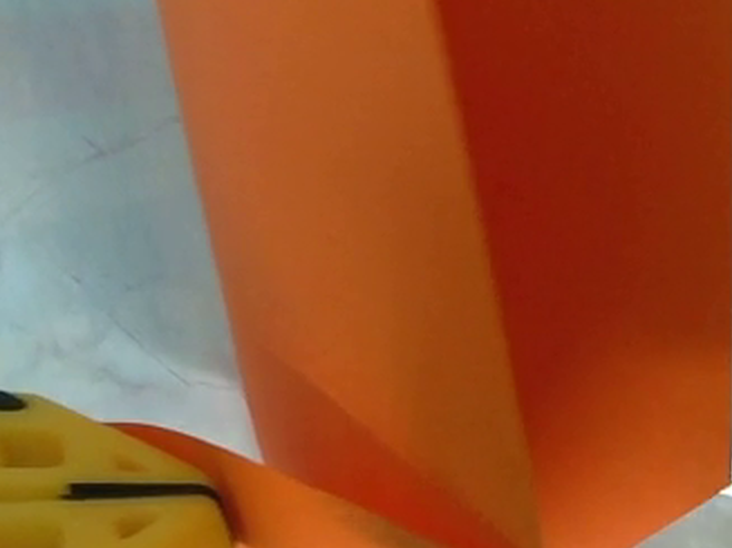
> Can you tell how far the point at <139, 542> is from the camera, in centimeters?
11.6 cm
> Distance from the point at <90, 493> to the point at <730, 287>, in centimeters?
9.0 cm
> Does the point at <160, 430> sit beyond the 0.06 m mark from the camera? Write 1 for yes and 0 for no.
1
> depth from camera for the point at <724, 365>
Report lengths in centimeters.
9.4 cm
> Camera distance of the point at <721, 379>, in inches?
3.7 in
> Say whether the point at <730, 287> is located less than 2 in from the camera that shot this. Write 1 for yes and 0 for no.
0
